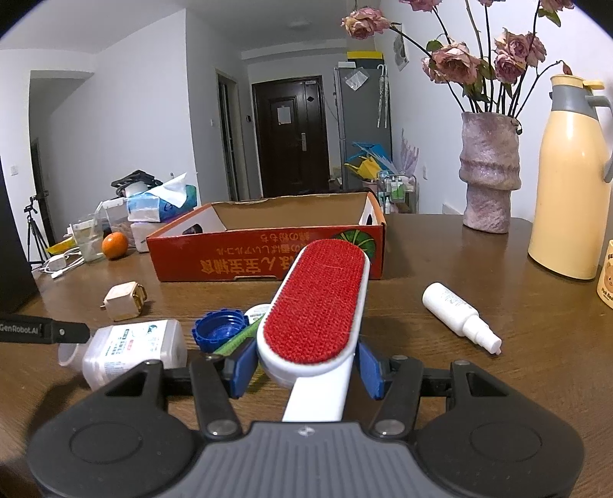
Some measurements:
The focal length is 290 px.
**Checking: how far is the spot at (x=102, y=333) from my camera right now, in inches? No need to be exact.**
roughly 8 inches

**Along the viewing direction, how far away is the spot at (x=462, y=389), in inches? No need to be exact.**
roughly 3 inches

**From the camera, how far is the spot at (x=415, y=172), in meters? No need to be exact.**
roughly 1.95 meters

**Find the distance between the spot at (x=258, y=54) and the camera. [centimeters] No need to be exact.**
roughly 350 centimeters

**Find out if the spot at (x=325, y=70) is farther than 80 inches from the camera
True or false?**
true

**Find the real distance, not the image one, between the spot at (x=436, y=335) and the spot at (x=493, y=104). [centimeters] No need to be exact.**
roughly 46 centimeters

